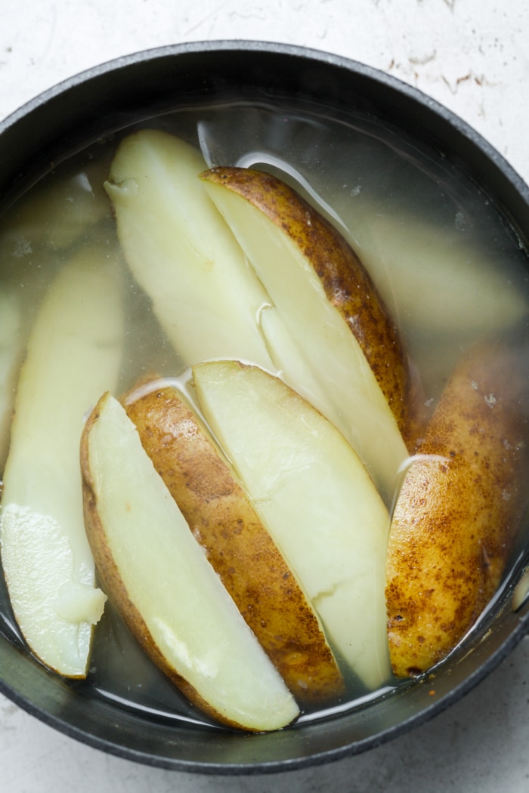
The range from the camera to the potato wedge at column 171, row 582 is 31.0 centimeters.
